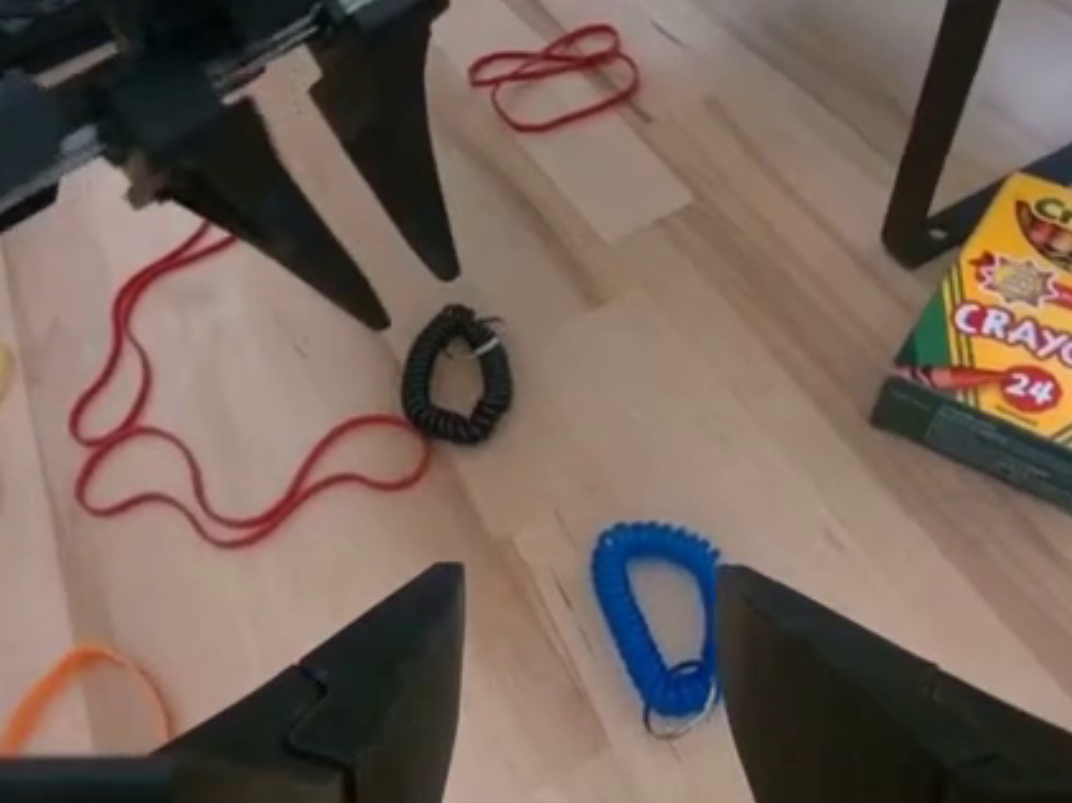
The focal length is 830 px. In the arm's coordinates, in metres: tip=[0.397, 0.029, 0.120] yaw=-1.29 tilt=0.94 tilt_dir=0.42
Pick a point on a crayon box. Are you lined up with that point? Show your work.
Crayon box: at (1068, 308)
Where the gripper would land if lowered straight down: (661, 783)
Error right in the picture ≈ 0.131 m
Error up in the picture ≈ 0.122 m
Picture right, in the arm's axes = (cos(yaw), sin(yaw)) = (cos(-1.29), sin(-1.29)) = (0.277, -0.961)
Picture up, in the arm's axes = (-sin(yaw), cos(yaw)) = (0.961, 0.277)
Move = error right × picture right + error up × picture up = 0.131 × (0.277, -0.961) + 0.122 × (0.961, 0.277) = (0.154, -0.092) m
Target = tip + move = (0.397, 0.029) + (0.154, -0.092) = (0.551, -0.063) m
Distance to move = √(0.154² + (-0.092)²) = 0.179 m
Lined up (within 0.02 m)? 0.179 ≥ 0.02, so no
